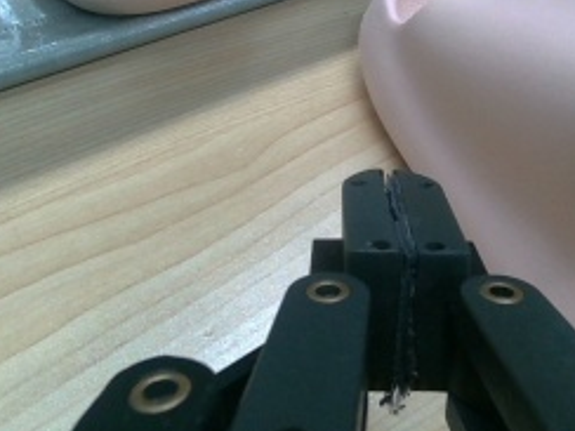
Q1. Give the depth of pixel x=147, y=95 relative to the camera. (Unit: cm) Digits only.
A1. 20.4

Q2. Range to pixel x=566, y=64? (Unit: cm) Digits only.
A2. 11.7

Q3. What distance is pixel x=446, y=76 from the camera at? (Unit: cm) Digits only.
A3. 15.6

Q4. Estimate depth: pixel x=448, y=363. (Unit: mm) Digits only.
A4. 80

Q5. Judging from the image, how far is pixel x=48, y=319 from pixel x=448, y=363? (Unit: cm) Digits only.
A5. 12.0

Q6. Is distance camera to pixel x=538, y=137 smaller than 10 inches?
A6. Yes

